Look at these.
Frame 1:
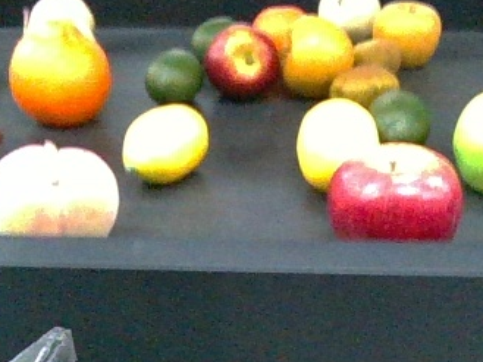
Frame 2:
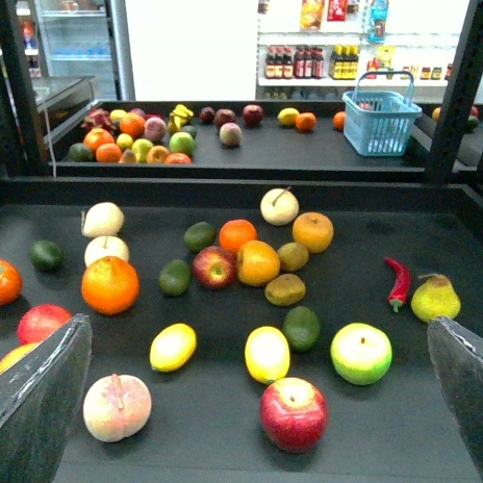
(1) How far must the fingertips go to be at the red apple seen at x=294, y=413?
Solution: Approximately 434 mm
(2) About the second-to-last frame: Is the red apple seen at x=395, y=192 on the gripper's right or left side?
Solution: Right
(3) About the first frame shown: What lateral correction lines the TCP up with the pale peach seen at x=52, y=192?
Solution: Left: 132 mm
